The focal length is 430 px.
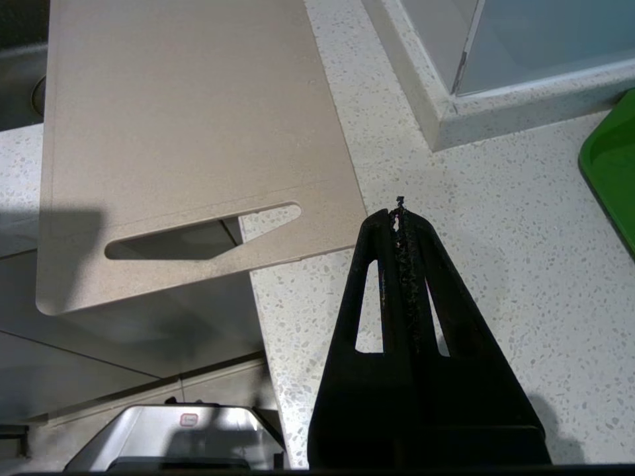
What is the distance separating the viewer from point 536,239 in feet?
1.02

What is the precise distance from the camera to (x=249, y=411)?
835 mm

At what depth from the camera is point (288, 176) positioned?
33.5 centimetres

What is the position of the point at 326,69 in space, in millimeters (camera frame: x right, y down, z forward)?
(9, -152, 386)

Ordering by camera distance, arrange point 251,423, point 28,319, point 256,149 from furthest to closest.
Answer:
point 251,423, point 28,319, point 256,149

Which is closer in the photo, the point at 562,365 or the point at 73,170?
the point at 562,365

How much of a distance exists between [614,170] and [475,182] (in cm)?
11.6

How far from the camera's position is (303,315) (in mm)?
302

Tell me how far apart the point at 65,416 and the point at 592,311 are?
1186mm

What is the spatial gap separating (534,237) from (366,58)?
221 mm

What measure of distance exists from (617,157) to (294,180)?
0.881ft

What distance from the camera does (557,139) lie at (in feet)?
1.14

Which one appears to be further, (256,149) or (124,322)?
(124,322)

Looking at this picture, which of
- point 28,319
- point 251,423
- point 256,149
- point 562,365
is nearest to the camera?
point 562,365

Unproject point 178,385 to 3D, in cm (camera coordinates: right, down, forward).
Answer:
(-34.5, 37.2, 110.1)

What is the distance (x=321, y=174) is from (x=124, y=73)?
19.0 cm

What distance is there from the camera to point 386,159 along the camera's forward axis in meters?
0.35

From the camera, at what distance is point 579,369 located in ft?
0.87

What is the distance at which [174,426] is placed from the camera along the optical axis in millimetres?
826

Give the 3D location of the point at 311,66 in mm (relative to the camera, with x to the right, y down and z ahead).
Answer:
(-4, -146, 366)

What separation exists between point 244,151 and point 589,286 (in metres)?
0.28

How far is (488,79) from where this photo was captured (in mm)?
309

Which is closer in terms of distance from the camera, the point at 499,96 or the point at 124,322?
the point at 499,96
